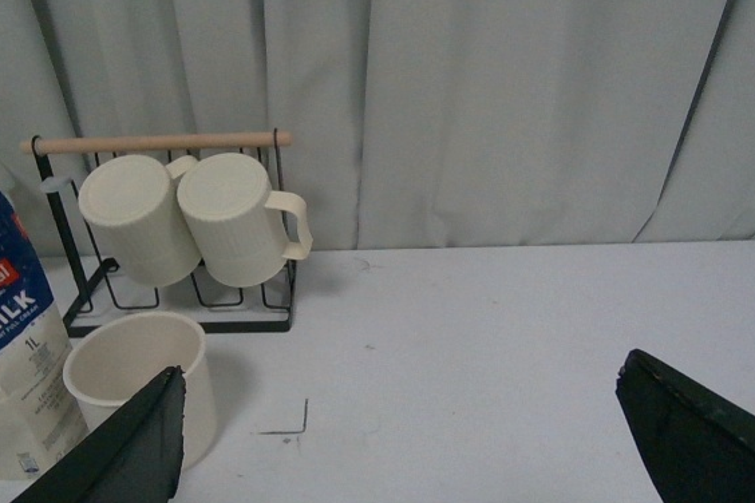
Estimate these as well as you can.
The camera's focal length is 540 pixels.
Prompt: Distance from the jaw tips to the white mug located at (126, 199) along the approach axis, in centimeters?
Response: 31.0 cm from the fingertips.

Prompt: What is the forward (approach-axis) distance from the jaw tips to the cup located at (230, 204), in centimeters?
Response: Roughly 30.8 cm.

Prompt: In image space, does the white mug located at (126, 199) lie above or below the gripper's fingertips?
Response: The white mug located at (126, 199) appears above the gripper's fingertips in the image.

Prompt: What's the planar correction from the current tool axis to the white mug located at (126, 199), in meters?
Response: The alignment correction needed for the white mug located at (126, 199) in the gripper's own frame is 0.176 m left and 0.108 m down.

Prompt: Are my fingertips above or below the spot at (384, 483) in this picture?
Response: The fingertips appear above the spot at (384, 483) in the picture.

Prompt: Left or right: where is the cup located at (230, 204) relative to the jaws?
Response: Confirmed: left.

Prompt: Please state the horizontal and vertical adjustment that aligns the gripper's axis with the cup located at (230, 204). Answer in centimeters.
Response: The in-plane displacement from the gripper axis to the cup located at (230, 204) amounts to 9.3 cm left and 11.0 cm down.

